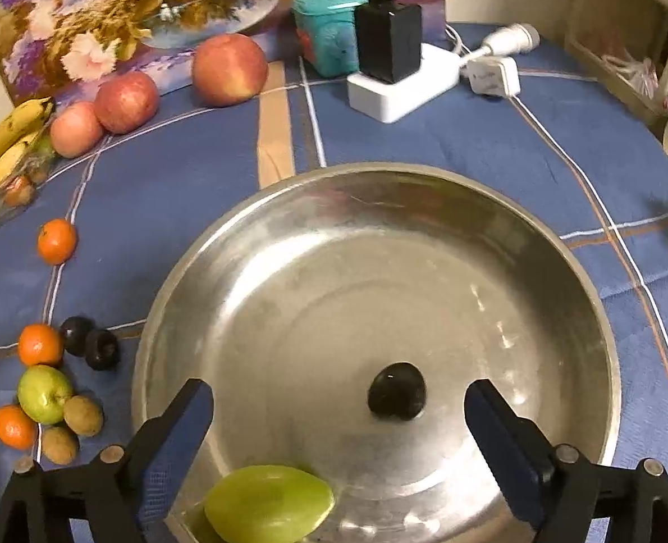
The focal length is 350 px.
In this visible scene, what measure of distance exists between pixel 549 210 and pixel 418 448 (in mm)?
174

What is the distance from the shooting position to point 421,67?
0.247 m

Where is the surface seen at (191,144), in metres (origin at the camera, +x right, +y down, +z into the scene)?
(-0.126, -0.114, 0.272)

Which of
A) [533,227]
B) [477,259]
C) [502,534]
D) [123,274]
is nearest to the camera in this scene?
[502,534]

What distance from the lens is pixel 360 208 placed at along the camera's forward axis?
7.76 inches

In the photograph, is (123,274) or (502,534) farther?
(123,274)

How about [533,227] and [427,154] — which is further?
[427,154]

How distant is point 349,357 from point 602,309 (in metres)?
0.132

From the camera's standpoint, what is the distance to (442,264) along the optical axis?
0.186 metres

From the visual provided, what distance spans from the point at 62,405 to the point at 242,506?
0.444 feet

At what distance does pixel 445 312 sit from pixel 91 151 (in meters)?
0.405

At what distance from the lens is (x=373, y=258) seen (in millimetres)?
194

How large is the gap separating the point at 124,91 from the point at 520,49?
1.496 ft

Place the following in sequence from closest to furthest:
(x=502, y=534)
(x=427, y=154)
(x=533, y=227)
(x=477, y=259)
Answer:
1. (x=502, y=534)
2. (x=533, y=227)
3. (x=477, y=259)
4. (x=427, y=154)

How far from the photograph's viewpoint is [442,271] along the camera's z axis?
0.606ft

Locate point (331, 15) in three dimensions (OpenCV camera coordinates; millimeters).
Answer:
(-3, -232, 248)

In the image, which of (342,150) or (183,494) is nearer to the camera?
(183,494)

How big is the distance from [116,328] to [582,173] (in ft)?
1.181

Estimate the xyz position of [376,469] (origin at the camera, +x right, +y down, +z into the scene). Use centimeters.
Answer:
(2.0, 9.1, 13.9)

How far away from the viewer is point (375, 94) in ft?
0.805

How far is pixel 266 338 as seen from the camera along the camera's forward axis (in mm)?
177

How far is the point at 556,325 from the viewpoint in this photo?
0.150m

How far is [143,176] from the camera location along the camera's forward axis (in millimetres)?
261
